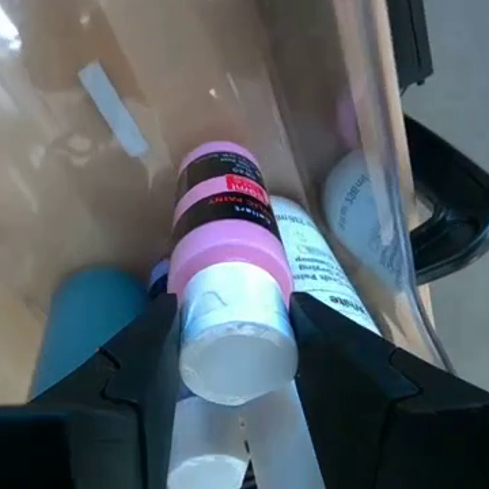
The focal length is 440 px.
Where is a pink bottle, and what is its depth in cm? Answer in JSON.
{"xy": [228, 279], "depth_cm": 10.0}
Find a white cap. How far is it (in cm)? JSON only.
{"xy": [238, 348], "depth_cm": 9.1}
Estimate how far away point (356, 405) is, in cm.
7.4
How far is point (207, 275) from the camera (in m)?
0.104
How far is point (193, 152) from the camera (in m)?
0.170
